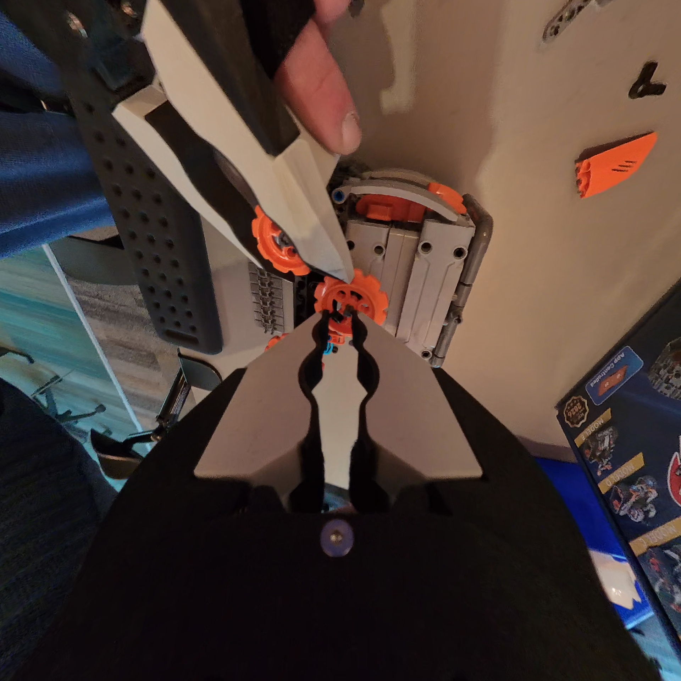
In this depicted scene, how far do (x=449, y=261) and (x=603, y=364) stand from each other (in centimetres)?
23.3

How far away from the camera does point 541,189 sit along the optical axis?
208 mm

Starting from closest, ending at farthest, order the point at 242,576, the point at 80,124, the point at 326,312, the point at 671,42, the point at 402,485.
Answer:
1. the point at 242,576
2. the point at 402,485
3. the point at 326,312
4. the point at 671,42
5. the point at 80,124

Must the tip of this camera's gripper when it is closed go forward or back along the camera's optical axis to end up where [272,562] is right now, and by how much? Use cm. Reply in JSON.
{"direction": "back", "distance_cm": 10.6}

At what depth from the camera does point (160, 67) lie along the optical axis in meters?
0.08

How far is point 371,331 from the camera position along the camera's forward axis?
0.11 metres

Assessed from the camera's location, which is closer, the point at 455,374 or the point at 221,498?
the point at 221,498

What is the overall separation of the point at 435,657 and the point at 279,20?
141mm

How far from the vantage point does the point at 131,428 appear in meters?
2.45

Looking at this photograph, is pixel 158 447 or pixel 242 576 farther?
pixel 158 447

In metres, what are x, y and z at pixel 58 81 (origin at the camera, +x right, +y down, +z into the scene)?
(-0.256, -0.235, 0.259)

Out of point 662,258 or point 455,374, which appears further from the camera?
point 455,374

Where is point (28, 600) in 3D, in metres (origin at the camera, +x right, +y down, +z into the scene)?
(-0.167, 0.139, 0.152)

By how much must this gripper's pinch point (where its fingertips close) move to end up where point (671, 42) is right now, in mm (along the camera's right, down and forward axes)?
(181, -149, 4)

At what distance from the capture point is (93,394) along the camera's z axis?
2285mm

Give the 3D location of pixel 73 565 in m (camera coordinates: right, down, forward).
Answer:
(-0.162, 0.137, 0.173)

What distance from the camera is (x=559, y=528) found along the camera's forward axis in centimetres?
5.5

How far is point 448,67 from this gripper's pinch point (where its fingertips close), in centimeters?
18.0

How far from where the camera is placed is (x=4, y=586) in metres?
0.15

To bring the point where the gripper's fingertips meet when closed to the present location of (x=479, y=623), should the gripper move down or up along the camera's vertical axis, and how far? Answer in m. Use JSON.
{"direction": "down", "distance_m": 0.055}

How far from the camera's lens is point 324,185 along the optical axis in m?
0.10

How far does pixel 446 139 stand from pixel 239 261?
0.730 ft

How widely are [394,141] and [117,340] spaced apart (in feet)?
7.01

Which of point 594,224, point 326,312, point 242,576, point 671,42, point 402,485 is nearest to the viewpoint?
point 242,576

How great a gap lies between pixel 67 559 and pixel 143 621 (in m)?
0.21

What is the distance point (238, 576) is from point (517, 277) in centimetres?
27.7

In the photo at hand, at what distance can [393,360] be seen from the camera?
3.86 inches
